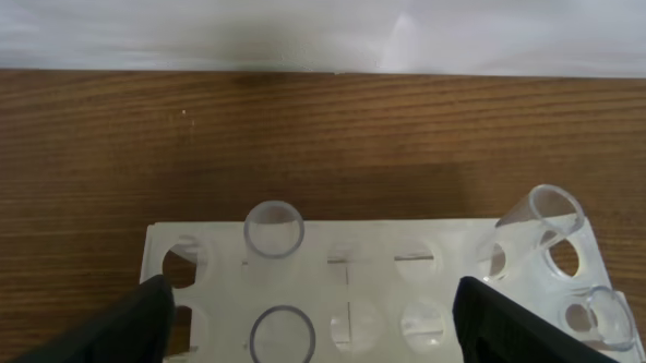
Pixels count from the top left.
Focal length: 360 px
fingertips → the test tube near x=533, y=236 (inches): 3.9
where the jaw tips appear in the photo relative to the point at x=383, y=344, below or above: above
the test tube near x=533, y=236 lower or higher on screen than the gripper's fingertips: higher
